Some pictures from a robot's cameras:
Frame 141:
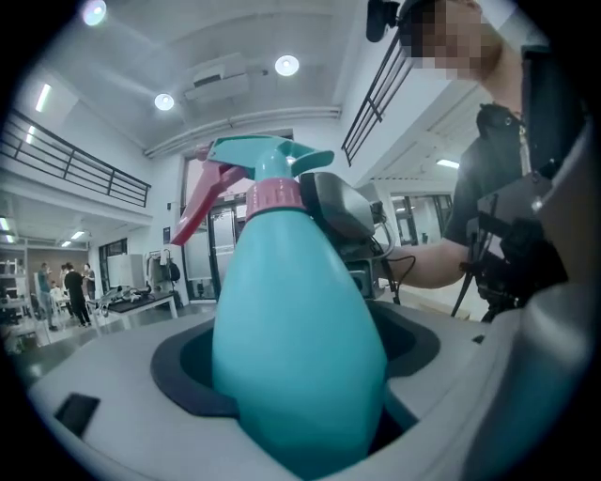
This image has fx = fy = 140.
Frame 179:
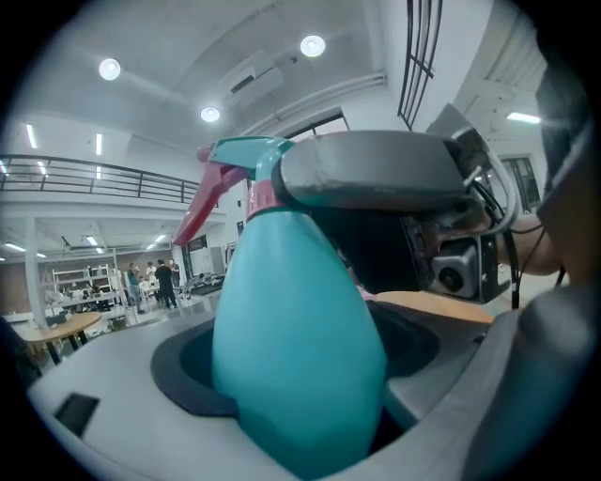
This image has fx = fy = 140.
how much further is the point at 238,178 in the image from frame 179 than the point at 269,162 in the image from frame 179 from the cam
27 mm
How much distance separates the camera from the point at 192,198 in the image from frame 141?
116 mm
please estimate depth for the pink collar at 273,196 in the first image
80 mm
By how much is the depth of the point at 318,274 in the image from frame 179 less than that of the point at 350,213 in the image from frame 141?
49 mm
